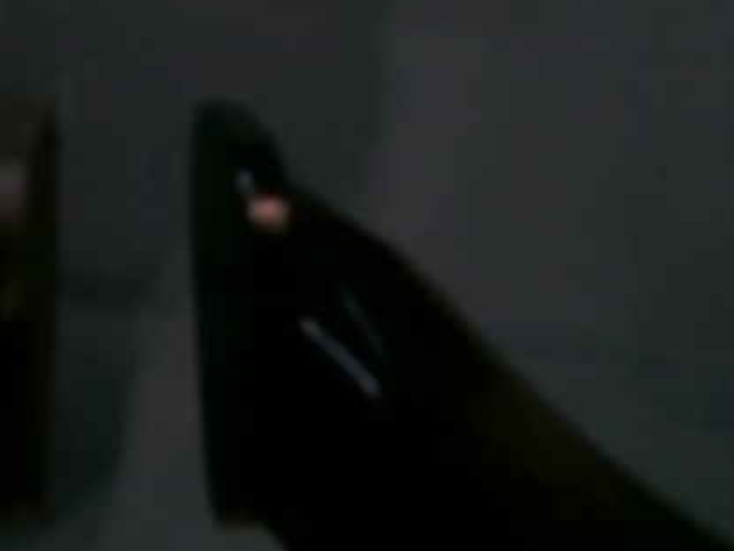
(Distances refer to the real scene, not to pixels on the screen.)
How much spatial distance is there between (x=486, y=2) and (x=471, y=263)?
6.8 centimetres

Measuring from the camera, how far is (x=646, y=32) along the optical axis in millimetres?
270

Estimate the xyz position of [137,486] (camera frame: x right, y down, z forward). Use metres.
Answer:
(-0.055, 0.051, 0.230)

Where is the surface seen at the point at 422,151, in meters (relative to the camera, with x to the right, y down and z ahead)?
(0.012, -0.031, 0.254)

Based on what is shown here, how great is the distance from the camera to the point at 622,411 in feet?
0.843

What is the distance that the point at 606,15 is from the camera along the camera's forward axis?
0.269 metres

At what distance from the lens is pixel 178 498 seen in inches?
9.11

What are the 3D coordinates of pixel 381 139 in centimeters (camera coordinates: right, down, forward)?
(0.2, -3.4, 25.2)

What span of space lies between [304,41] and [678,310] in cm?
11.2

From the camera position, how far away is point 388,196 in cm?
25.1

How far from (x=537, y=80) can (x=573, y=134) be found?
0.052 feet

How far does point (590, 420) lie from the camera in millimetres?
255

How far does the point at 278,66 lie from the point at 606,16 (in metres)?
0.085

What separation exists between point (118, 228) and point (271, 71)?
2.20 inches

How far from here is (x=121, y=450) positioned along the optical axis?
230mm

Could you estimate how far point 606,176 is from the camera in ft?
0.864

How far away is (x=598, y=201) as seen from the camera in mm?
262

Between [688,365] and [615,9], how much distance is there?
0.296ft
